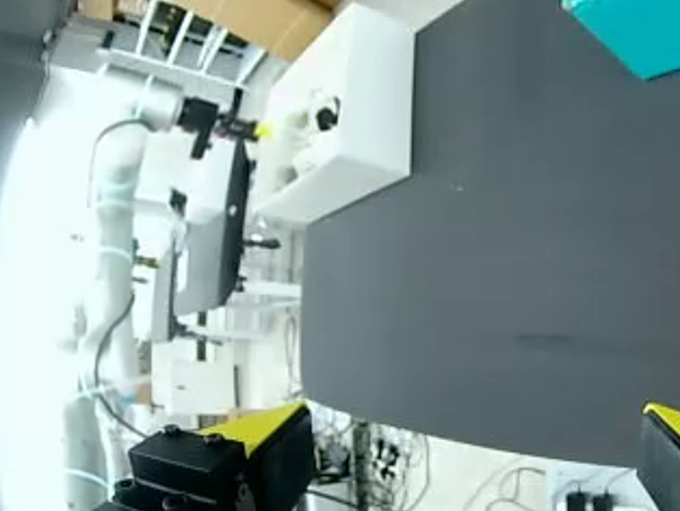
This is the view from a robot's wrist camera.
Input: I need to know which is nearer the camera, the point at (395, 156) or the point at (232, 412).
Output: The point at (395, 156).
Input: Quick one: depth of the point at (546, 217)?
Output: About 48.8 centimeters.
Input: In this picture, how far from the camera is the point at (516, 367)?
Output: About 50.3 centimeters.
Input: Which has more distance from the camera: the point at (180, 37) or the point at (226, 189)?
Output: The point at (180, 37).
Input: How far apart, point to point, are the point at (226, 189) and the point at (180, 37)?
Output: About 347.2 centimeters.
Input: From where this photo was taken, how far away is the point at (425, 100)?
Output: About 73.4 centimeters.
